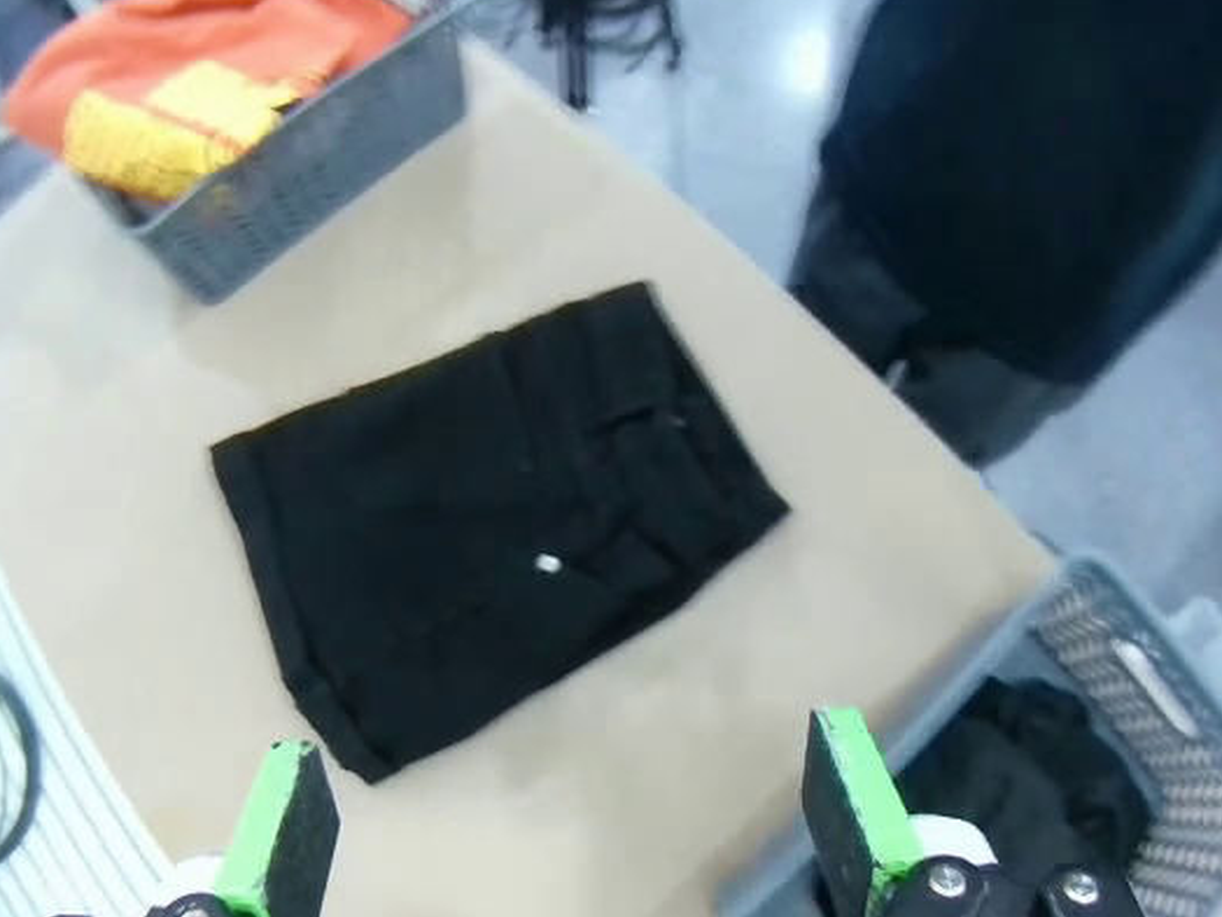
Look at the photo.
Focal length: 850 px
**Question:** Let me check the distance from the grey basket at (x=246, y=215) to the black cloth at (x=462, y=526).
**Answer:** 0.283 metres

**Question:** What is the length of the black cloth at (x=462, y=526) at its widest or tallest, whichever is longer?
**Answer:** 0.323 metres

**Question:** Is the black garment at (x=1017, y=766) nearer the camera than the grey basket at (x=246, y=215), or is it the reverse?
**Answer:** the black garment

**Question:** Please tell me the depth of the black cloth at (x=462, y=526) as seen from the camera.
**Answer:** 0.518 metres

